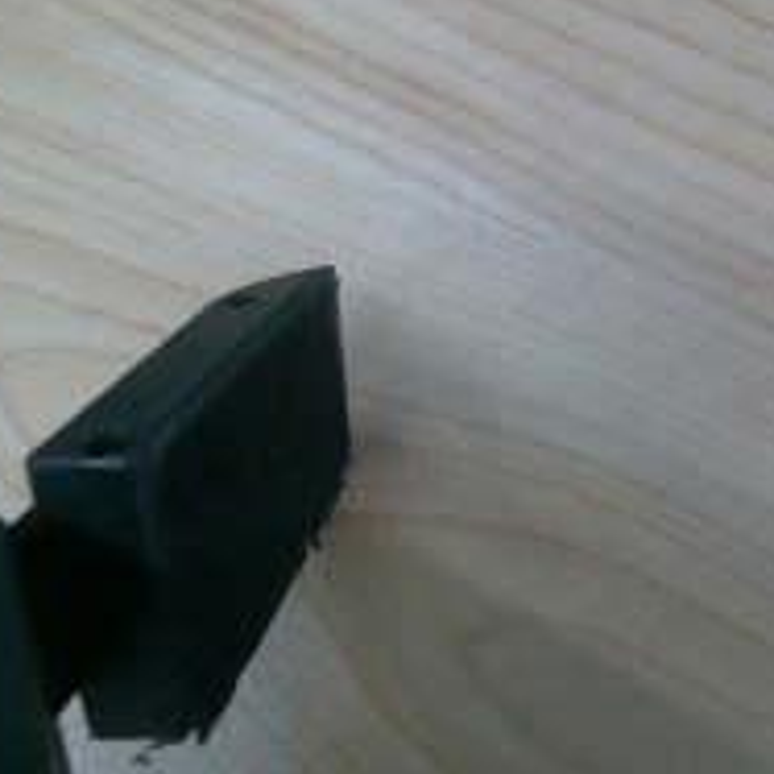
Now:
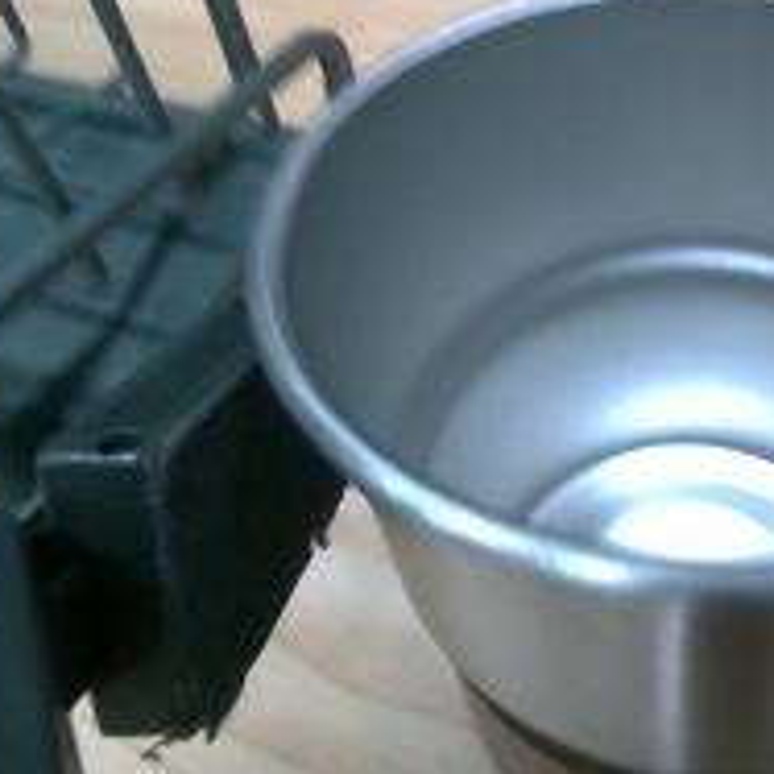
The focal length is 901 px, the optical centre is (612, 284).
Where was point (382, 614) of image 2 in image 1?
out of view
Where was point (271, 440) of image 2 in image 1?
on the gripper
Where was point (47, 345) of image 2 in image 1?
out of view
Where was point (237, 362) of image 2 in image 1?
on the gripper
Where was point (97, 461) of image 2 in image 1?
on the gripper
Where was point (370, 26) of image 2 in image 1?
out of view
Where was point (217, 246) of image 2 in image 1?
out of view
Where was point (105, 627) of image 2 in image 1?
on the gripper
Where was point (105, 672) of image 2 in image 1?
on the gripper
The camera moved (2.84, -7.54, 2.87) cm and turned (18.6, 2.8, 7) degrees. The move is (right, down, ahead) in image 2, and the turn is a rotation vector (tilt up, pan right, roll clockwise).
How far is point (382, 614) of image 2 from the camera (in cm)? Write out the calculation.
In image 1: out of view, so can't triangulate
Depth by eye ≈ 13.8 cm
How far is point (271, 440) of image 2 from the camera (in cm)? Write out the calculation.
In image 1: it moves with the camera, so can't triangulate
Depth by eye ≈ 7.5 cm
